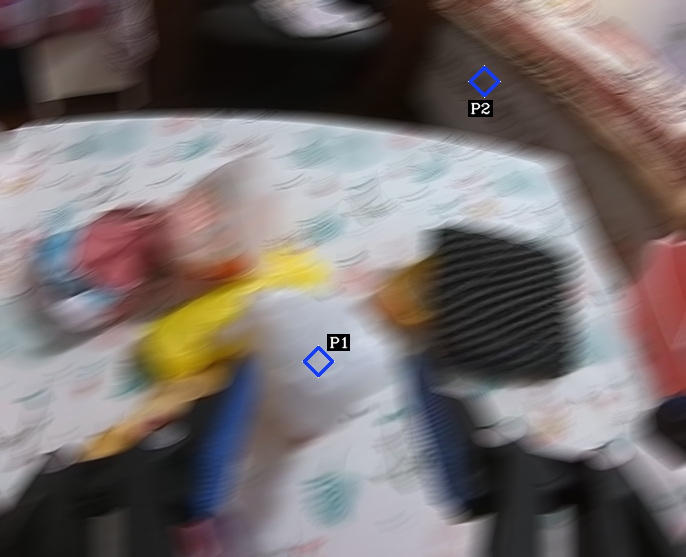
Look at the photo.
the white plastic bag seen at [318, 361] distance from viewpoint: 5.3 inches
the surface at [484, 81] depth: 34.8 inches
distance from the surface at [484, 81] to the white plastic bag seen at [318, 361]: 39.9 inches
